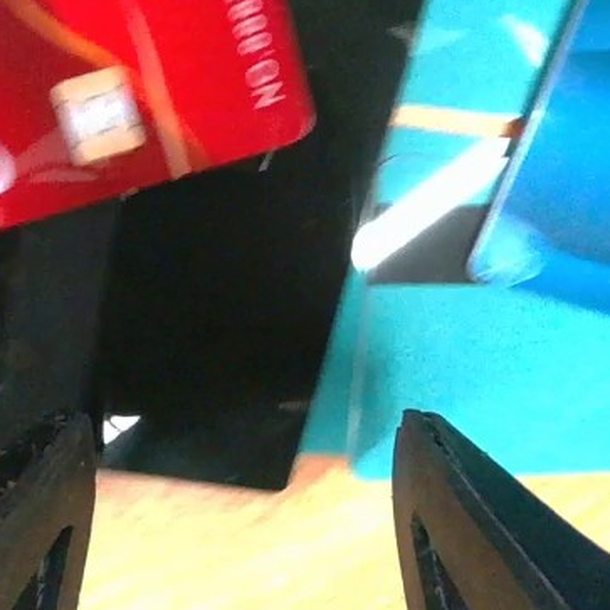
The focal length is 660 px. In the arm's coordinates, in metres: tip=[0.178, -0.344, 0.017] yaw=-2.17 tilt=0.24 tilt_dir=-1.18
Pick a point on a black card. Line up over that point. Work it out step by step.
Black card: pixel (231, 323)
Where the gripper would land: (238, 421)
Offset right in the image ≈ -0.001 m
Offset up in the image ≈ 0.017 m
Image right, in the arm's axes = (cos(yaw), sin(yaw)) = (cos(-2.17), sin(-2.17)) = (-0.564, -0.826)
Image up, in the arm's axes = (-sin(yaw), cos(yaw)) = (0.826, -0.564)
Move = offset right × image right + offset up × image up = -0.001 × (-0.564, -0.826) + 0.017 × (0.826, -0.564) = (0.015, -0.009) m
Target = tip + move = (0.178, -0.344) + (0.015, -0.009) = (0.193, -0.353) m
Length of the move = √(0.015² + (-0.009)²) = 0.017 m
Lined up before moving (within 0.02 m)? 0.017 < 0.02, so yes
